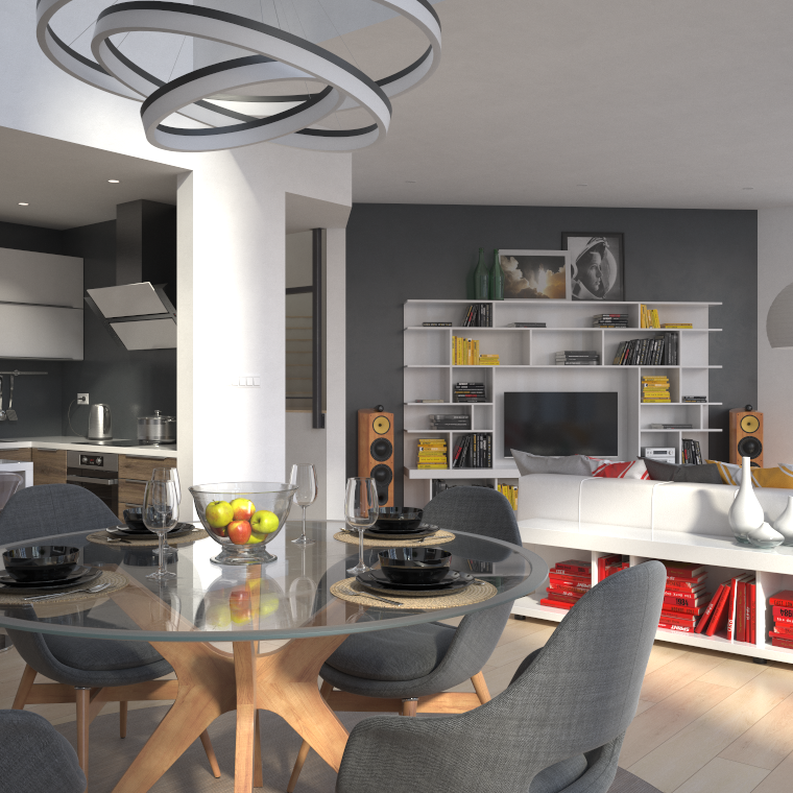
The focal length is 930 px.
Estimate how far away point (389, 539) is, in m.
2.73
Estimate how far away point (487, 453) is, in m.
8.70
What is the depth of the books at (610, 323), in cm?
884.9
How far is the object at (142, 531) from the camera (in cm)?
274.3
